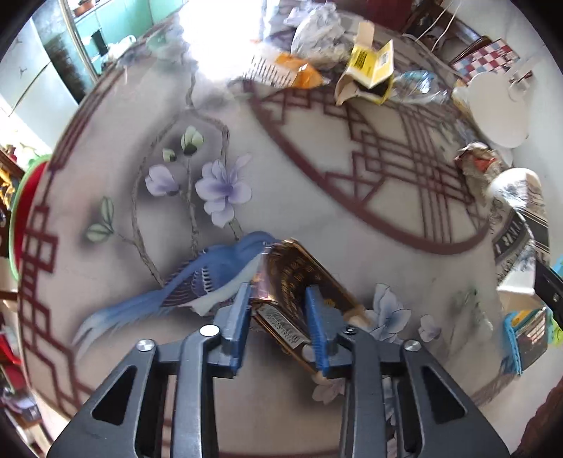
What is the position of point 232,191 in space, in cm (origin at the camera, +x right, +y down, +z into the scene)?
(-3.3, -2.9, 15.3)

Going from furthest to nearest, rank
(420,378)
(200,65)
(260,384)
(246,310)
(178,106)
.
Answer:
1. (200,65)
2. (178,106)
3. (260,384)
4. (246,310)
5. (420,378)

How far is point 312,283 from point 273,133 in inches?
4.97

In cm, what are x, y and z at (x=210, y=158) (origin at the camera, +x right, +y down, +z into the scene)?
(-5.3, -5.8, 15.8)

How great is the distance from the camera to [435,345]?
142 millimetres

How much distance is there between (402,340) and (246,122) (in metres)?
0.229

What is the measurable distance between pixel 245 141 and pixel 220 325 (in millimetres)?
139

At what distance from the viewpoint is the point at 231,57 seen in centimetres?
19.8

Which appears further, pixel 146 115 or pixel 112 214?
pixel 146 115

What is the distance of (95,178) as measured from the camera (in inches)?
5.55

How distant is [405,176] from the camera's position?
179 mm

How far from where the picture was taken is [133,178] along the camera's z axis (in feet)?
0.479

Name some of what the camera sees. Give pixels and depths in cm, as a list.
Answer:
- patterned table (316, 197): 16.0 cm

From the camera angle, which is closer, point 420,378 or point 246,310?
point 420,378

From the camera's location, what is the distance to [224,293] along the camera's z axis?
0.135 m

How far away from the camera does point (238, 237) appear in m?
0.145

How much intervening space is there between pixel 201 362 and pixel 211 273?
81mm

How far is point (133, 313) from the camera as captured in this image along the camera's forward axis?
0.122 m
